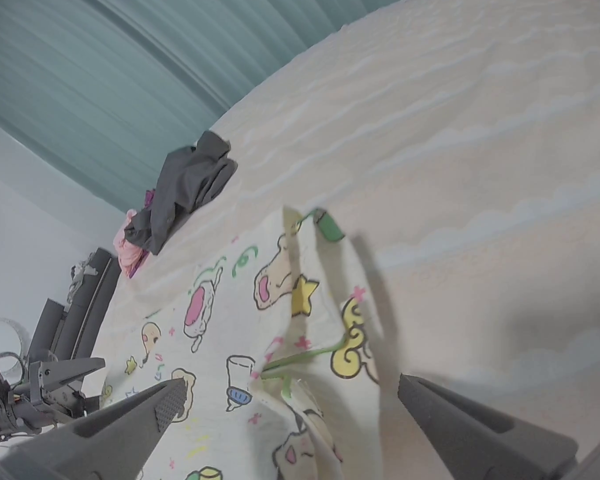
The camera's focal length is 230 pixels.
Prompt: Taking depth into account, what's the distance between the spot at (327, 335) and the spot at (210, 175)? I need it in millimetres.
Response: ~383 mm.

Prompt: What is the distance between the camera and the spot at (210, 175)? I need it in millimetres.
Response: ~393 mm.

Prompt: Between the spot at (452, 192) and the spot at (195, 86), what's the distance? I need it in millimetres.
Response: ~1628 mm.

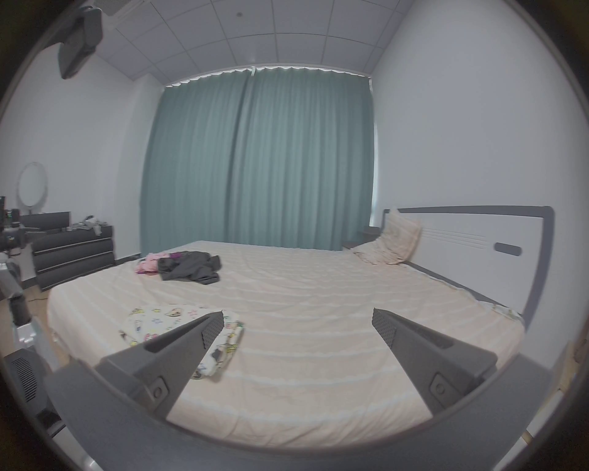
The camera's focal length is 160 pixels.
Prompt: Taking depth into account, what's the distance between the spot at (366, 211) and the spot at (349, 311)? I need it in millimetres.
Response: ~1620 mm.

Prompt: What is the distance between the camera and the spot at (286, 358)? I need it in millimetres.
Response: ~294 mm.

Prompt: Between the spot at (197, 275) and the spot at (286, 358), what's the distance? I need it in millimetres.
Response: ~545 mm.

